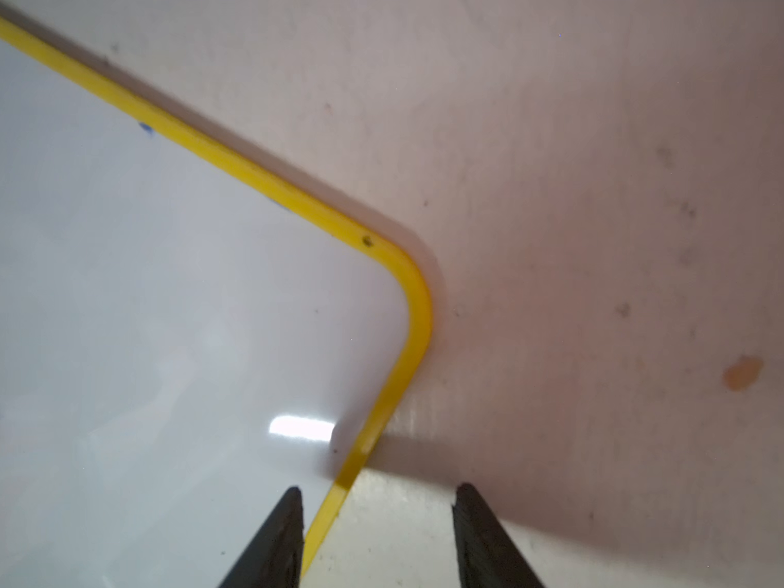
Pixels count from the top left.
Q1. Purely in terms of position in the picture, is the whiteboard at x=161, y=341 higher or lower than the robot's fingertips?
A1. higher

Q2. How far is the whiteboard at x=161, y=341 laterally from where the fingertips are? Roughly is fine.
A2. 0.08 m to the left

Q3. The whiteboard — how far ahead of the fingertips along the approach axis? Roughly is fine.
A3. about 0.04 m

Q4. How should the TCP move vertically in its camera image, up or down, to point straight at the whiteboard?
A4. up

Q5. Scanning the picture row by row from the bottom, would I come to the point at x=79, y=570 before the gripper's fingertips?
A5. yes

